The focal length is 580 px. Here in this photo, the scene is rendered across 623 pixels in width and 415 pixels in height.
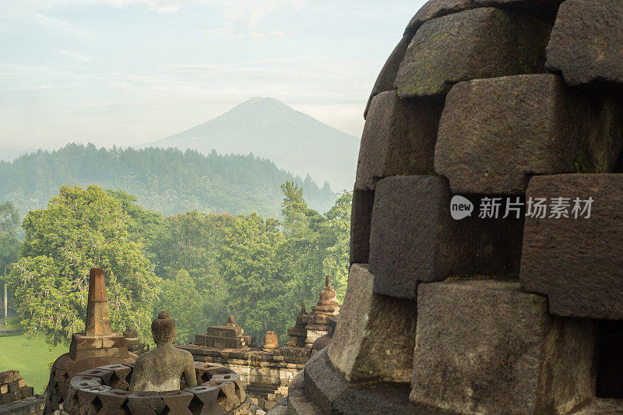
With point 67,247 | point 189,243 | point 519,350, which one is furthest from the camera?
point 189,243

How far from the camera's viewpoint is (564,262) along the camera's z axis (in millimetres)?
2314

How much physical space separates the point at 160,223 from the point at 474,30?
145 feet

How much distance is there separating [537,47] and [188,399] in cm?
498

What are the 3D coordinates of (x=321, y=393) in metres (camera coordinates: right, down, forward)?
(0.05, 0.97, 3.01)

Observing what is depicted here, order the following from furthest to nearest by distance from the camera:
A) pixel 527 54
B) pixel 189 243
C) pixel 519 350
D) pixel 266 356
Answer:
pixel 189 243
pixel 266 356
pixel 527 54
pixel 519 350

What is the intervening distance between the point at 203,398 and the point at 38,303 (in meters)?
18.5

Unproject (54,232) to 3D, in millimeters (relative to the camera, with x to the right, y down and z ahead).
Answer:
(-11206, 1085, 25156)

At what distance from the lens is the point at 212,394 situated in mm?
6512

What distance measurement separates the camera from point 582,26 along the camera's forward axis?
7.97 ft

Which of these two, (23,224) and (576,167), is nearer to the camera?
(576,167)

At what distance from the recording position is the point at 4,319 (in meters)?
39.1

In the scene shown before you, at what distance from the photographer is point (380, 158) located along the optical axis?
3084 millimetres

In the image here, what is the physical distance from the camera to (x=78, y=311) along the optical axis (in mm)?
23875

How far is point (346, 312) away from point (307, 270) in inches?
1200

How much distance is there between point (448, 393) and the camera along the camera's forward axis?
2543 mm

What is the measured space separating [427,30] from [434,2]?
223 millimetres

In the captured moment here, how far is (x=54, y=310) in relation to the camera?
22.6 meters

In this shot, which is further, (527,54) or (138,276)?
(138,276)

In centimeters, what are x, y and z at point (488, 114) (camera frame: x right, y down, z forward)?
(79, -42, 257)

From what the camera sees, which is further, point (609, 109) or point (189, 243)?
point (189, 243)

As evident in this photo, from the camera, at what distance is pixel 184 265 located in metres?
44.7

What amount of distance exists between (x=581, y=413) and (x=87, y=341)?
9.06 metres
